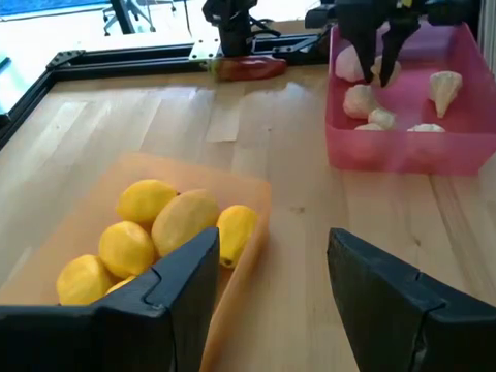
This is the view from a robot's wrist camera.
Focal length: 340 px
1. Looking at this photo, what's the depth of the lemon located at (127, 253)?
12.4 in
2. What would the whitish garlic bulb located at (446, 82) measure tip to tip?
2.1 in
3. Who's closer to the camera, the dark red chili pepper or the black frame rail located at (76, 65)?
The dark red chili pepper
4. How far does the camera sit from the whitish garlic bulb located at (446, 82)?
16.9 in
